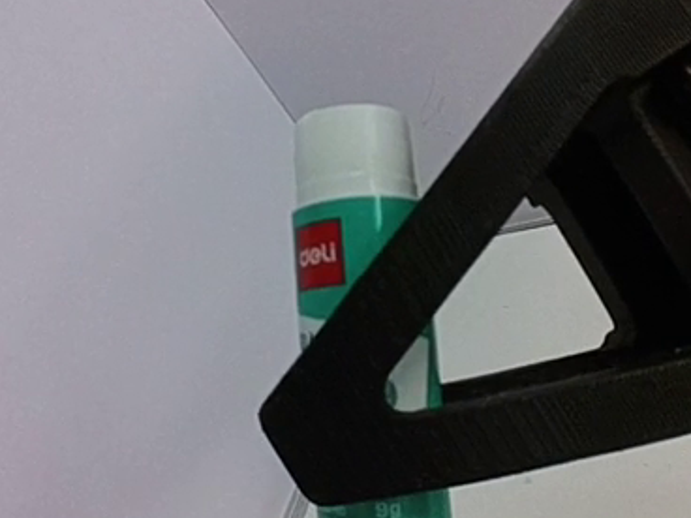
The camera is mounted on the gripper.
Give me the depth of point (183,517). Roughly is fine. 26 in
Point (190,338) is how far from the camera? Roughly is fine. 28 in
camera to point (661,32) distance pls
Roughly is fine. 3 in
